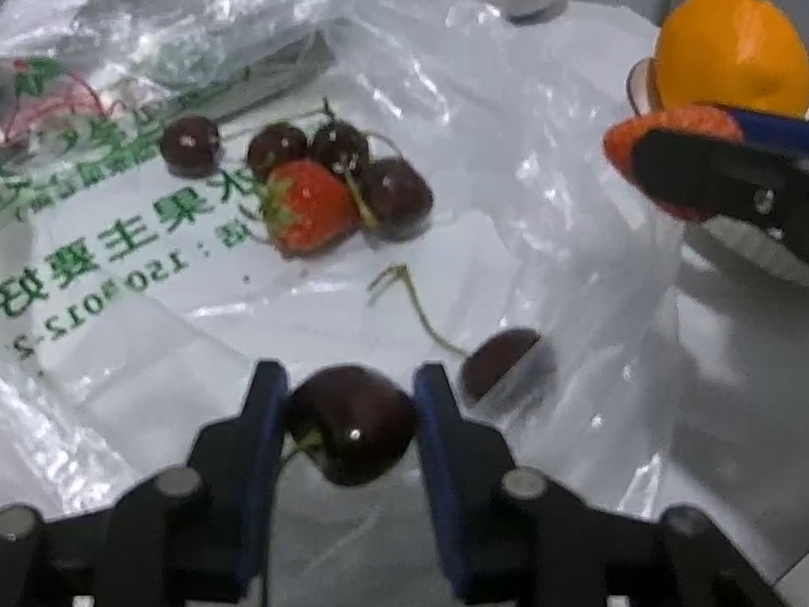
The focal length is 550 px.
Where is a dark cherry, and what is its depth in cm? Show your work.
Pixel: (352, 418)
Edges: (308, 455), (395, 385)
Span in pixels = sqrt((395 - 308)^2 + (455 - 385)^2) = 112 px
Real span ≈ 2.3 cm
Distance = focal length * real span / span in pixels = 550 * 2.3 / 112 = 11.3 cm
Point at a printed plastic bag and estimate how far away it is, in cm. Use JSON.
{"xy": [68, 305], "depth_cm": 18.8}
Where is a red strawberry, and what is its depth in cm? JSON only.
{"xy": [691, 118], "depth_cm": 12.1}
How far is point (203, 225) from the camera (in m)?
0.220
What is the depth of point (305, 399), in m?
0.111
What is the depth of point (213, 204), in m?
0.229
